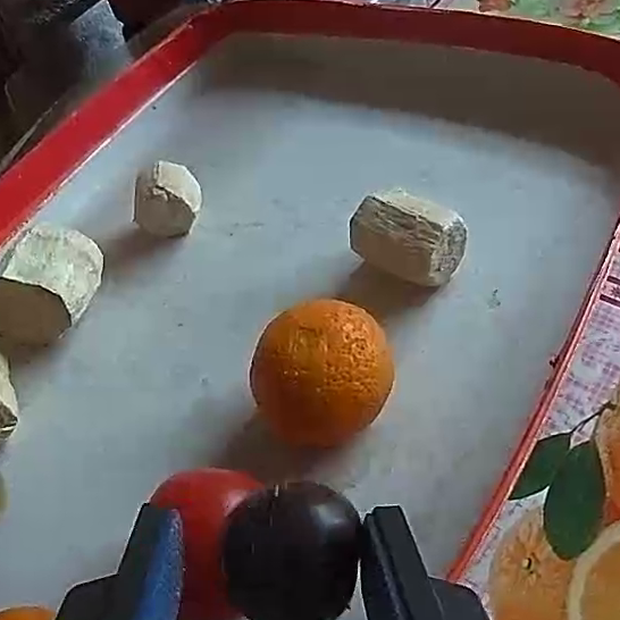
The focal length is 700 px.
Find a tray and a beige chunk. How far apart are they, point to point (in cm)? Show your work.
Tray: pixel (300, 108), depth ≈ 27.0 cm
Beige chunk: pixel (407, 236), depth ≈ 18.3 cm
Gap across the image ≈ 7.0 cm
Depth gap = 27.0 − 18.3 = 8.7 cm
Distance = √(gap across the image² + depth gap²) = √(7.0² + 8.7²) = 11.2 cm
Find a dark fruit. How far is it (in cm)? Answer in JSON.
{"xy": [293, 538], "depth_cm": 11.5}
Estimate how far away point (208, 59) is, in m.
0.303
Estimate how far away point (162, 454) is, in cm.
18.5
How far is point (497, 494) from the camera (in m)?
0.122
